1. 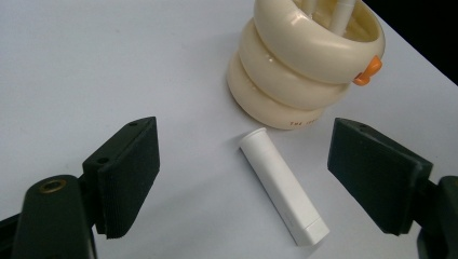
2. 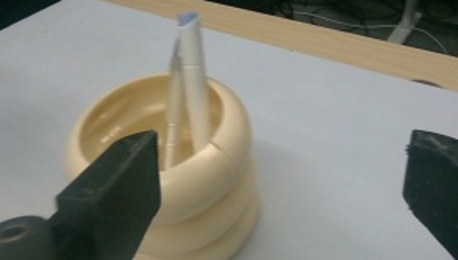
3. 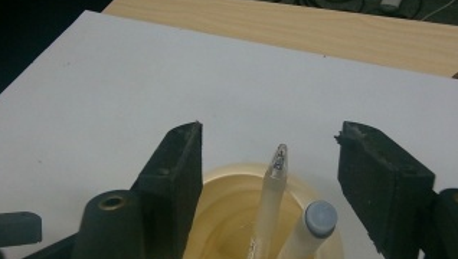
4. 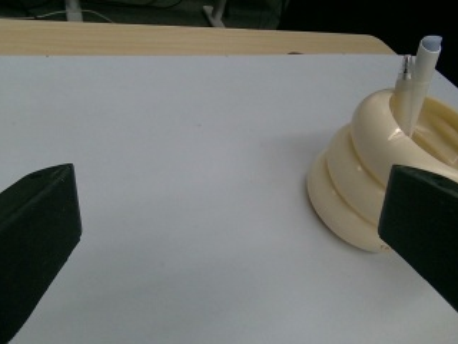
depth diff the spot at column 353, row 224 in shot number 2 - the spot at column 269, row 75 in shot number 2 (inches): -5.1
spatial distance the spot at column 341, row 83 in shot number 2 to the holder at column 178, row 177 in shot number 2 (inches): 9.3
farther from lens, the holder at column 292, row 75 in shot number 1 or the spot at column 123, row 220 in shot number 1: holder at column 292, row 75 in shot number 1
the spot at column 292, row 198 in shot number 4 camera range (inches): 10.8
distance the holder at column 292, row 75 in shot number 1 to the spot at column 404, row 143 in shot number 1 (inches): 8.0
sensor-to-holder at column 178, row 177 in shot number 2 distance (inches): 6.1
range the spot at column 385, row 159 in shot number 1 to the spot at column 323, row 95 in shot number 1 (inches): 4.0
